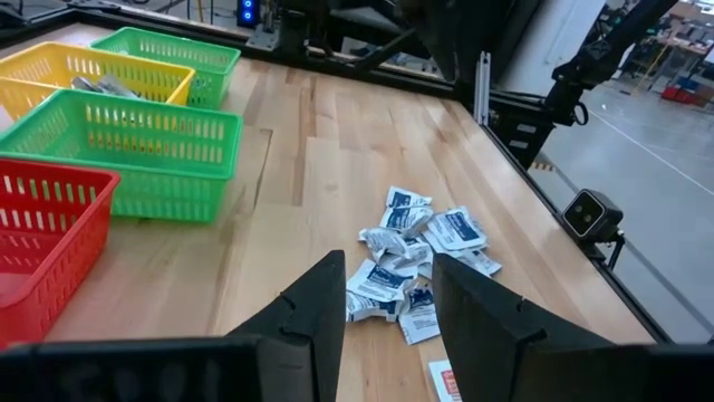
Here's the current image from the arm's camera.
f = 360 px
which is deeper the surface at (244, 237) or the surface at (257, 294)
Answer:
The surface at (244, 237) is more distant.
which is deeper the surface at (150, 39) or the surface at (151, 132)
Answer:
The surface at (150, 39) is more distant.
which is deeper the surface at (380, 371) or the surface at (63, 249)
Answer:
The surface at (380, 371) is more distant.
Camera-to-surface at (7, 284) range?
Answer:
About 23.5 centimeters from the camera.
Report the point-to-point distance between the surface at (380, 371) and the surface at (7, 284).
Answer:
Just about 25.3 centimeters.
